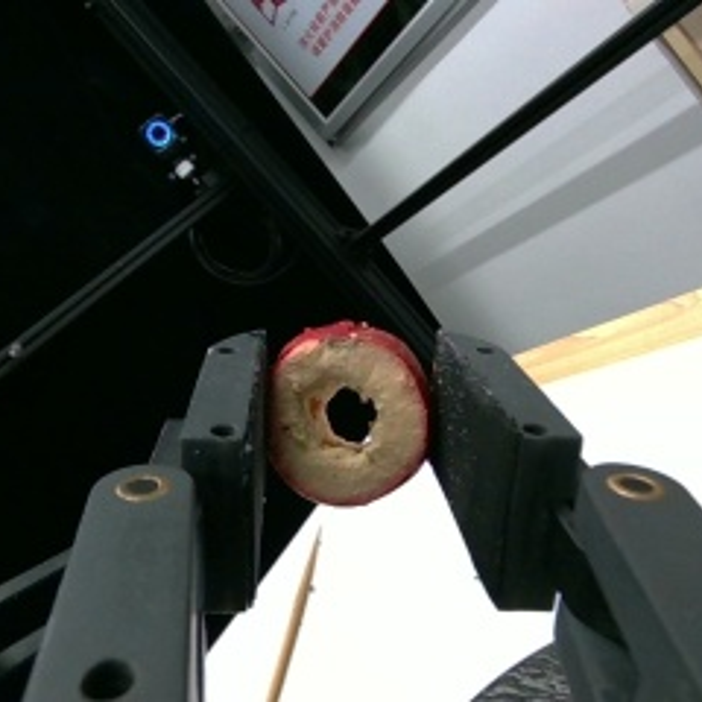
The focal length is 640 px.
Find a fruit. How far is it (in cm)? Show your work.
Location: (340, 469)
Edges: (349, 323), (349, 504)
Span in the image = 504 - 323 = 181 px
Actual span ≈ 3.0 cm
Depth = focal length × actual span / span in the image = 640 × 3.0 / 181 = 10.6 cm
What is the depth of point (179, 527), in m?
0.06
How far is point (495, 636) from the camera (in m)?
0.29
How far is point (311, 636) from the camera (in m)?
0.42
